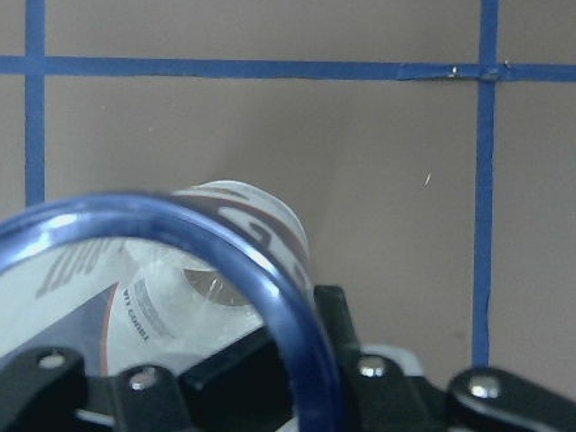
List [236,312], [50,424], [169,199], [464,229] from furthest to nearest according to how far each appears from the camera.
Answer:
[464,229]
[236,312]
[169,199]
[50,424]

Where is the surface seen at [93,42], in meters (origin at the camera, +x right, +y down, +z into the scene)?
(-0.101, -0.090, 0.311)

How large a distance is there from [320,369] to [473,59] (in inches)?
10.39

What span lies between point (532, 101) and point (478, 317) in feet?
0.404

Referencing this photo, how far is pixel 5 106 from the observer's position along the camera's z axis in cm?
30.8

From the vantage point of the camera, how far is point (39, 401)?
0.320 feet

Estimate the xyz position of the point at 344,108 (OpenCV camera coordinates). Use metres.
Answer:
(0.031, -0.058, 0.329)

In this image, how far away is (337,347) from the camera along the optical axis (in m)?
0.131

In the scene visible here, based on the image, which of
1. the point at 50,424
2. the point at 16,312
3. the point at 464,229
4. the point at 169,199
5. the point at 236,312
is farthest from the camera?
the point at 464,229

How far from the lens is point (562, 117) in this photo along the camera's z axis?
13.50 inches

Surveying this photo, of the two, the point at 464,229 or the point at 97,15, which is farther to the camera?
the point at 464,229

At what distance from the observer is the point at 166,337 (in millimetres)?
185

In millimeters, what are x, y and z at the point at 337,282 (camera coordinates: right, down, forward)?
(26, 36, 336)

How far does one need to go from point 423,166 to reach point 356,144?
0.039 m

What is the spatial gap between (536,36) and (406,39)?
0.073m

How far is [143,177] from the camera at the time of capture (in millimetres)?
319

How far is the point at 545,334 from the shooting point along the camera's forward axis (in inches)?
13.85

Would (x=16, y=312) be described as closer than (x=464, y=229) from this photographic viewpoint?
Yes

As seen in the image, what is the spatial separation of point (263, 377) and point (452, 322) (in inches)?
9.91

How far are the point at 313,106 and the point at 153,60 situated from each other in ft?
0.288

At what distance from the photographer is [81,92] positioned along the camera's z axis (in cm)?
31.2

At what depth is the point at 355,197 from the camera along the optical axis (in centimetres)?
33.3
